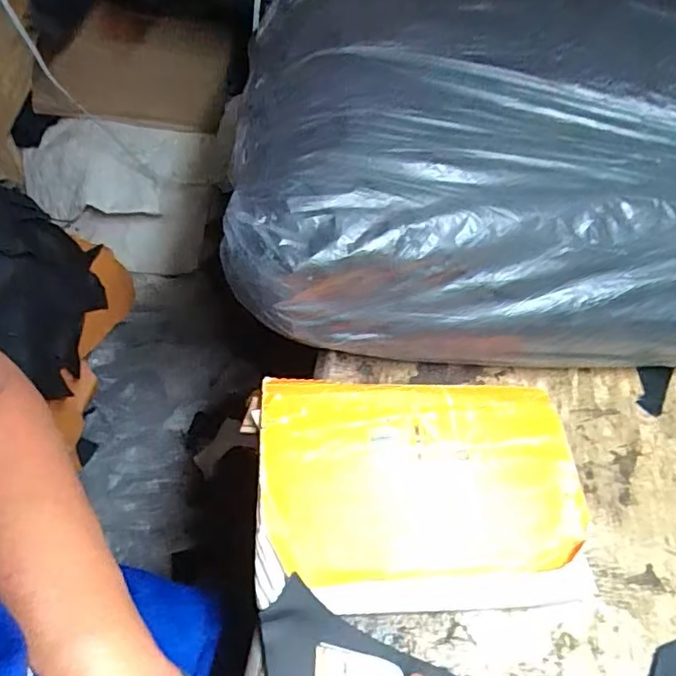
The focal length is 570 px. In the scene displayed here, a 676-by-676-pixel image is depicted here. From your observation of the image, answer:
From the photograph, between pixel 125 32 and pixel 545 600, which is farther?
pixel 125 32

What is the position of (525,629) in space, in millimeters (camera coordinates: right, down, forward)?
(109, 170, 330)

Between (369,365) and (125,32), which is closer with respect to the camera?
(369,365)

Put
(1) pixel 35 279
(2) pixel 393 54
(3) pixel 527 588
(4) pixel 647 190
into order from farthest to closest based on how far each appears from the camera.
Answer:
(1) pixel 35 279
(2) pixel 393 54
(4) pixel 647 190
(3) pixel 527 588

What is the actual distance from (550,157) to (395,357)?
0.171 m

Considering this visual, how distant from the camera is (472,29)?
44.5 centimetres

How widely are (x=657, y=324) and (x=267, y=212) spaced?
275 millimetres

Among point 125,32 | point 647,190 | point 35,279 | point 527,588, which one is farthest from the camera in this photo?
point 125,32

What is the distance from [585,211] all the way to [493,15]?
204 millimetres

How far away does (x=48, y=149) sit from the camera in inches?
41.54

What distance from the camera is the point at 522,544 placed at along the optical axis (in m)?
0.333

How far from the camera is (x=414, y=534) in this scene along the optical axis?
33.4cm

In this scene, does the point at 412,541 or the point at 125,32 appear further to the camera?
the point at 125,32

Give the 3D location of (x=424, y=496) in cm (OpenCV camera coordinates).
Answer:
(5.3, 9.7, 34.6)

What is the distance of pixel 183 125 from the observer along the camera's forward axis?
1142mm

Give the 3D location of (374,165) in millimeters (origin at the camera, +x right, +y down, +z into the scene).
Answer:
(24, -114, 373)

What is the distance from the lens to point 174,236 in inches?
42.55

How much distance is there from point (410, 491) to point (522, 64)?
1.055ft

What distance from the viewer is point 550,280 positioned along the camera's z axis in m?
0.378

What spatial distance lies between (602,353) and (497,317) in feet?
0.285

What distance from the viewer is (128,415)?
100.1 centimetres

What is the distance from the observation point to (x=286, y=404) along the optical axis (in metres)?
0.372

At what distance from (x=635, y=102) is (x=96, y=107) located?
1.019m
